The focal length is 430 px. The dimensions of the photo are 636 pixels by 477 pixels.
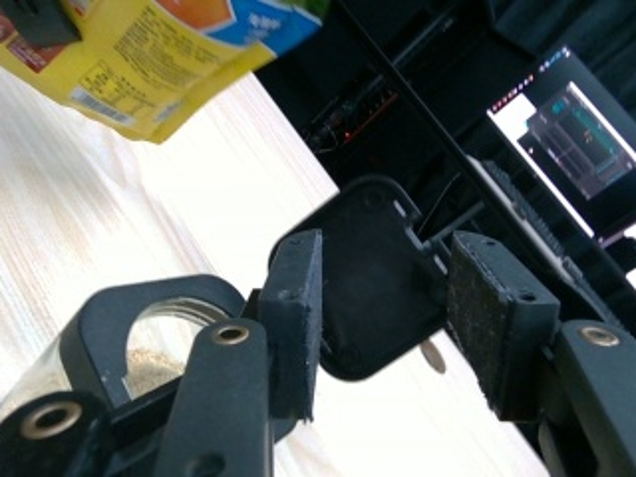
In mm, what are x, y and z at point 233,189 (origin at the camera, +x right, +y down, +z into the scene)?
(-79, -46, 417)

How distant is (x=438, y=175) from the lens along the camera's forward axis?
6.516 ft

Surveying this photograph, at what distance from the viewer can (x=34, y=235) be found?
24.1 centimetres

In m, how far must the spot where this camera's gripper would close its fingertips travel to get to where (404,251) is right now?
0.07

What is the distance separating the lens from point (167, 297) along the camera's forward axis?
16.7 centimetres

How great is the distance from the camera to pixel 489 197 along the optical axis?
1.16m

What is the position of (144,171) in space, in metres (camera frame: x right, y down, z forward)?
(-0.132, -0.051, 0.339)

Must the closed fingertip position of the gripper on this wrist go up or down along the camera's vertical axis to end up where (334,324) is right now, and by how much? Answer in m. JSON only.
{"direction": "down", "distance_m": 0.032}

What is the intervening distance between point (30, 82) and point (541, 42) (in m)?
2.30

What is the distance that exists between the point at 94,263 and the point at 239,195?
0.18 m

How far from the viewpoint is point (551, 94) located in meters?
1.56

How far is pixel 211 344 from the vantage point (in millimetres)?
68

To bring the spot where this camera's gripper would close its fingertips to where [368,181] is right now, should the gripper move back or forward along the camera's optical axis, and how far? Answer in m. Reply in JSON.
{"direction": "forward", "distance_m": 0.079}

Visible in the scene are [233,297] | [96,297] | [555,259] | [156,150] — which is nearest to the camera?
[96,297]

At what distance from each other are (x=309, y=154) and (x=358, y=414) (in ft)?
1.30

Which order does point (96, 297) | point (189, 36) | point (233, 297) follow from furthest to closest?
point (189, 36), point (233, 297), point (96, 297)

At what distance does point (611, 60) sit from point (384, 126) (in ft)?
3.54

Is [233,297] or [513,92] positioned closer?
[233,297]

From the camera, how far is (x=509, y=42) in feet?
5.79

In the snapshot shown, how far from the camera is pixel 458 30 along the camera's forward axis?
1.96m

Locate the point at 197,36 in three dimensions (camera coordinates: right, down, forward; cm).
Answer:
(-6.0, -10.2, 22.1)

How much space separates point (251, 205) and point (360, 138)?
5.803ft

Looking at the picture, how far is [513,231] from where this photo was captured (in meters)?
1.16

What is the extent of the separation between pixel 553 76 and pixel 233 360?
1.85 meters

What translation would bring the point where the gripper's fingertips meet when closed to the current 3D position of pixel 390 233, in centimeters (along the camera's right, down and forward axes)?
(1.4, -0.9, 7.3)

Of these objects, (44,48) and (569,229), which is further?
(569,229)

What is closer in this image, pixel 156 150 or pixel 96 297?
pixel 96 297
